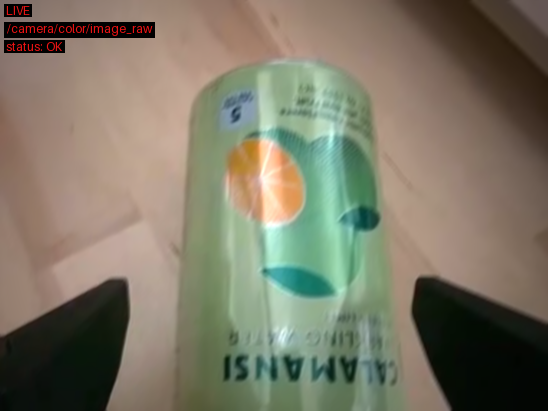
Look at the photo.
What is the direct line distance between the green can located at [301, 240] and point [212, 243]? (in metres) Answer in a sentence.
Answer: From the green can located at [301, 240] to point [212, 243] it is 0.022 m.
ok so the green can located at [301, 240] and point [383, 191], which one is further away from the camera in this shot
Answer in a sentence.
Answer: Between the green can located at [301, 240] and point [383, 191], the one lying at greater depth is point [383, 191].
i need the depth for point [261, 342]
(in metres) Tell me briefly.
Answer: The depth at point [261, 342] is 0.103 m.
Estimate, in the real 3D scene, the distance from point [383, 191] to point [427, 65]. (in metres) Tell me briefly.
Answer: The estimated distance from point [427, 65] to point [383, 191] is 0.075 m.
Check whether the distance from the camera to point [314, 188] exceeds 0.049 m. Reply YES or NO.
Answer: YES
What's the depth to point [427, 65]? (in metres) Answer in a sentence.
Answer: The estimated depth of point [427, 65] from the camera is 0.233 m.
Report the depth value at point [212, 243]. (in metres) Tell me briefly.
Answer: The camera sees point [212, 243] at a depth of 0.116 m.
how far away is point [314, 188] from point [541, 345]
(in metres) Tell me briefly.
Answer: distance from point [541, 345] to point [314, 188] is roughly 0.062 m
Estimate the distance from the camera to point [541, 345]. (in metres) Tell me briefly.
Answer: The depth at point [541, 345] is 0.073 m.
